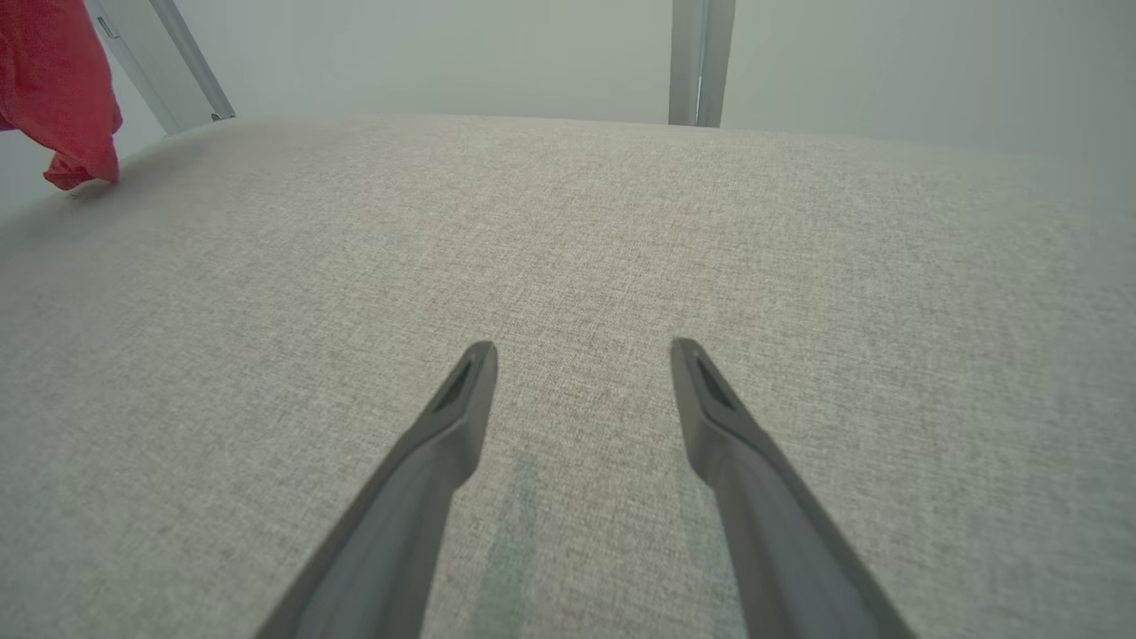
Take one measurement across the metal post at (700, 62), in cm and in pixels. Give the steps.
Actual span ≈ 7.1 cm
Opposite edges: (670, 60), (726, 64)
Span in pixels = √((726 - 670)² + (64 - 60)²) = 56 px
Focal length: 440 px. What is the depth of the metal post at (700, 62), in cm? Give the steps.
Distance from the camera = focal length × actual span / span in pixels = 440 × 7.1 / 56 = 55.8 cm
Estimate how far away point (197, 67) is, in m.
0.885
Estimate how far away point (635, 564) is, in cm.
11.0
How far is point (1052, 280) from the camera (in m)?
0.163
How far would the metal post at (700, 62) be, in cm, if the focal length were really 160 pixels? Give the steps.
Distance from the camera = focal length × actual span / span in pixels = 160 × 7.1 / 56 = 20.3 cm
